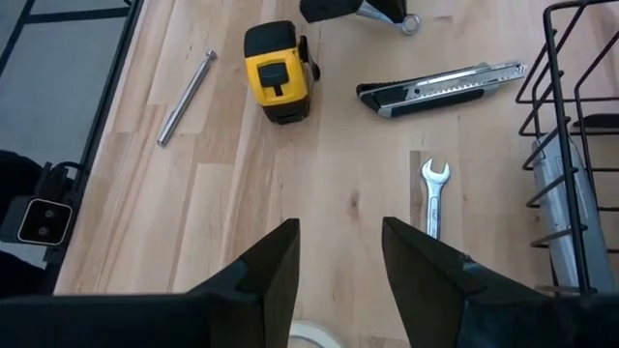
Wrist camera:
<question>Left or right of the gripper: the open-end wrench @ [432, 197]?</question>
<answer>That's right.</answer>
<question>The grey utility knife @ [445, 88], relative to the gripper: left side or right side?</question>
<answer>Hmm, right.</answer>
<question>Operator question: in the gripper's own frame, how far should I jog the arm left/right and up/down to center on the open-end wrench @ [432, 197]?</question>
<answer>You'd move 9.7 cm to the right and 5.9 cm down.</answer>
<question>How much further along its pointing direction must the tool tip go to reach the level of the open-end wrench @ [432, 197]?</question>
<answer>15.5 cm from the fingertips.</answer>
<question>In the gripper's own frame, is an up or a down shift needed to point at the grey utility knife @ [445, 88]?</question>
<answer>Go up.</answer>
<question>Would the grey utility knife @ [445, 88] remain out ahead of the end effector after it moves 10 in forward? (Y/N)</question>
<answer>N</answer>
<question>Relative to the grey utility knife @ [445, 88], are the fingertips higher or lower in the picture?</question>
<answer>In the picture, the fingertips appear lower than the grey utility knife @ [445, 88].</answer>
